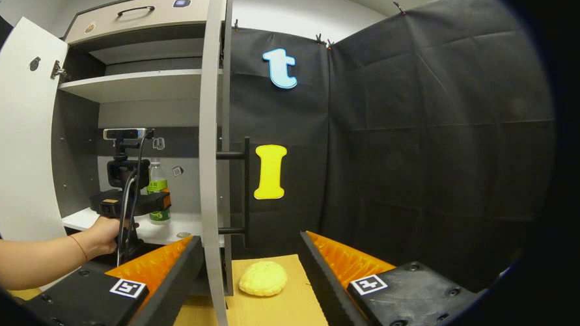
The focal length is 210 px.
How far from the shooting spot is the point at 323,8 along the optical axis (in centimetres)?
171.3

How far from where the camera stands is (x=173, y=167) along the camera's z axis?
2.222ft

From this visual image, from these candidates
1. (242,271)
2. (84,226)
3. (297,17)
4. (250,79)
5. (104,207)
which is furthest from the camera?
(297,17)

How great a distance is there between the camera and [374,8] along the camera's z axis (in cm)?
211.9

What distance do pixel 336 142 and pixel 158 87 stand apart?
0.961 metres

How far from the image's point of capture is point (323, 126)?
1.220m

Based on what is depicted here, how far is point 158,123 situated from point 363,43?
1.124 meters

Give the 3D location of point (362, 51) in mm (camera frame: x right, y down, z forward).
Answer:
(439, -674, 959)

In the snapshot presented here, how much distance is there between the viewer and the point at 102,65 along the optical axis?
0.473 meters

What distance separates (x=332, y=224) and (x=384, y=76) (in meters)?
0.947

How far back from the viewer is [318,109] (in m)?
1.204

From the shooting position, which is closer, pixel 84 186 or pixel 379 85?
pixel 84 186

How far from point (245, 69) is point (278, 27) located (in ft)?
1.885

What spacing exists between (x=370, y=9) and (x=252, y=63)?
249.9 cm

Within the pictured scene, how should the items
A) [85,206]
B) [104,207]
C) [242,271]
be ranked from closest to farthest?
[104,207] < [85,206] < [242,271]

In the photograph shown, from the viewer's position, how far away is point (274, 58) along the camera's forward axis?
3.559 feet

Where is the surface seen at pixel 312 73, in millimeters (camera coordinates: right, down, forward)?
(160, -616, 1186)

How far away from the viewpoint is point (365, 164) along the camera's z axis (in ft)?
3.281

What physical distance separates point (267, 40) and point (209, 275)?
1.351m

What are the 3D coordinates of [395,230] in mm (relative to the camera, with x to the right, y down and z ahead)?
(490, 346, 821)

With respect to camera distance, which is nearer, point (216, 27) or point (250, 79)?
point (216, 27)

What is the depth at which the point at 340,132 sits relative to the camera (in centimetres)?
115.4

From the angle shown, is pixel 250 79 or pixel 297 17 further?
pixel 297 17
